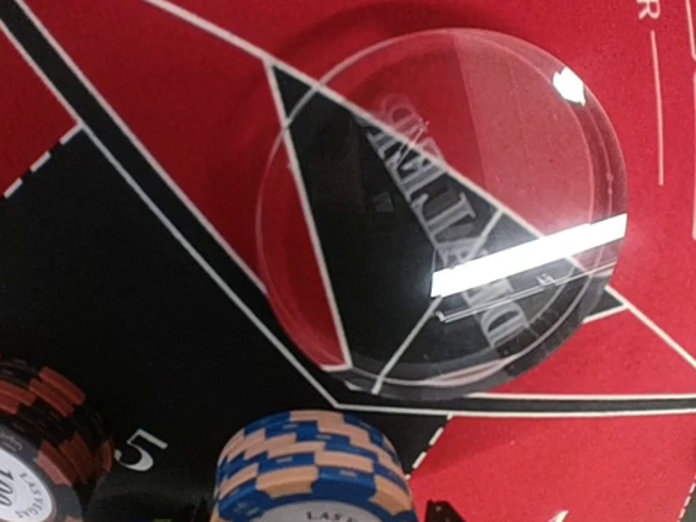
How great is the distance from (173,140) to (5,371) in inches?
2.25

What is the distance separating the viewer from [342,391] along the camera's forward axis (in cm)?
9.2

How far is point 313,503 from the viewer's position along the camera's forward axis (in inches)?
3.00

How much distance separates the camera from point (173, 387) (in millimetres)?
88

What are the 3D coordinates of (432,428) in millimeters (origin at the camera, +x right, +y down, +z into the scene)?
(18, 35, 98)

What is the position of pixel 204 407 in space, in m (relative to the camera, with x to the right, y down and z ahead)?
(-0.028, 0.029, 0.090)

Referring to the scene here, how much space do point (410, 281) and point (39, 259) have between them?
0.064 meters

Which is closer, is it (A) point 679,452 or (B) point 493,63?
(B) point 493,63

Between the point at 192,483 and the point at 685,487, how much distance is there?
15.3 centimetres

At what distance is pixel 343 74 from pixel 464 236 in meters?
0.031

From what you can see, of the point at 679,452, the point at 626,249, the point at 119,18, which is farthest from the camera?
the point at 679,452

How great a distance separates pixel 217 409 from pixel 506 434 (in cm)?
6.3

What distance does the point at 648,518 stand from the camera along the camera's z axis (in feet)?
0.424

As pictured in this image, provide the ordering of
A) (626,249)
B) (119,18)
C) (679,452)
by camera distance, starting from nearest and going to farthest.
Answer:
(119,18) → (626,249) → (679,452)

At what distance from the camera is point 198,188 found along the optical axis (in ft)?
0.241

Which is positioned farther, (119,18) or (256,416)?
(256,416)

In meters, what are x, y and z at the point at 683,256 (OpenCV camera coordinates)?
(0.072, -0.001, 0.089)

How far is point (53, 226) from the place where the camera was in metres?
0.073

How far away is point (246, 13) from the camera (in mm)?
64

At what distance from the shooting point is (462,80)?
6.8cm

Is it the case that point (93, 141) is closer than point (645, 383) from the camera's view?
Yes

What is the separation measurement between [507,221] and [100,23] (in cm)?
7.0

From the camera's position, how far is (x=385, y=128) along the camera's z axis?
7.0cm
